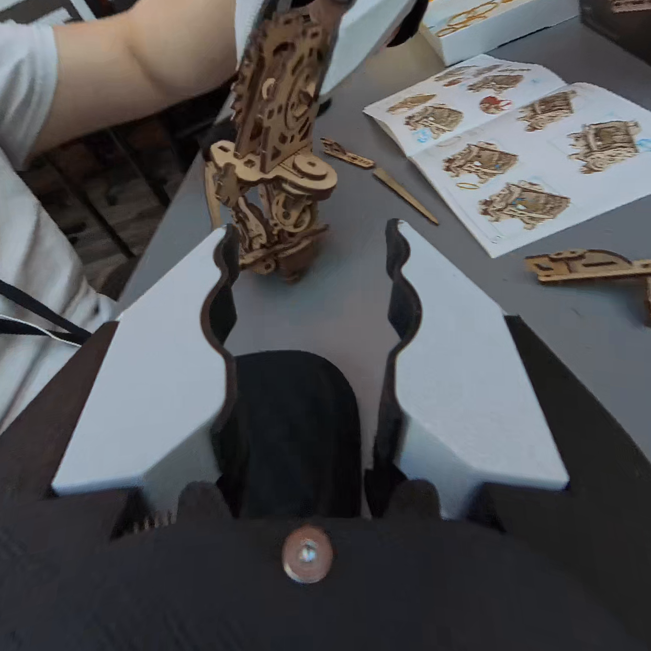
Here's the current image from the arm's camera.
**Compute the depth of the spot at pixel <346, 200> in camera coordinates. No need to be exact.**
13 in.

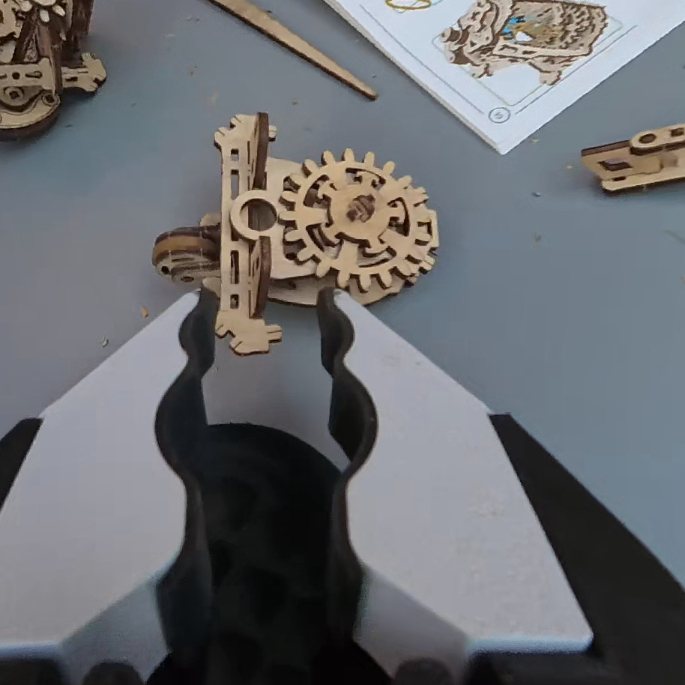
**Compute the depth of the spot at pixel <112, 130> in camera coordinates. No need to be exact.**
9 in.

